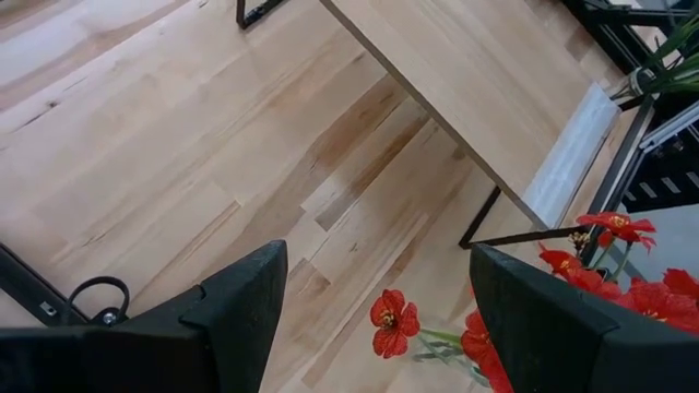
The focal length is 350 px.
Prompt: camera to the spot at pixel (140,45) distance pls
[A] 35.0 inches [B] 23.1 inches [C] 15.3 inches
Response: C

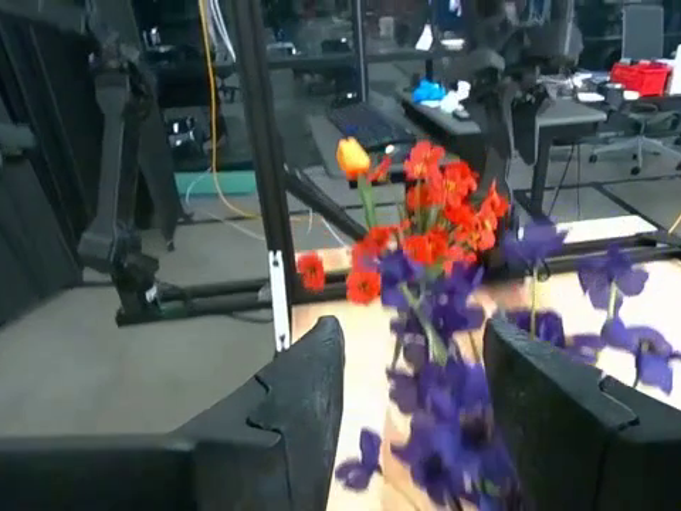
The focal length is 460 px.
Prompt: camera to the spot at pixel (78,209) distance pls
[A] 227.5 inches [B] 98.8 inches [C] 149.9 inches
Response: B

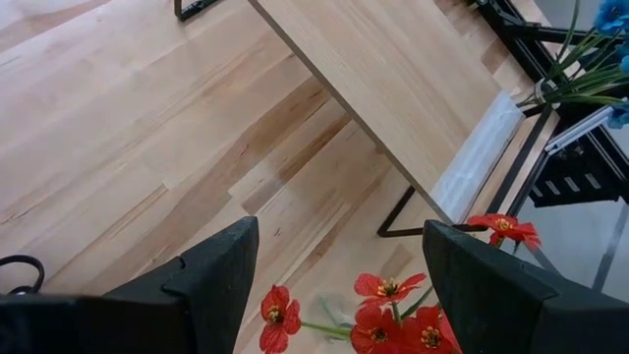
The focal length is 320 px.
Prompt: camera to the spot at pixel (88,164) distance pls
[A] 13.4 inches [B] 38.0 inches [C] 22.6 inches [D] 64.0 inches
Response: A

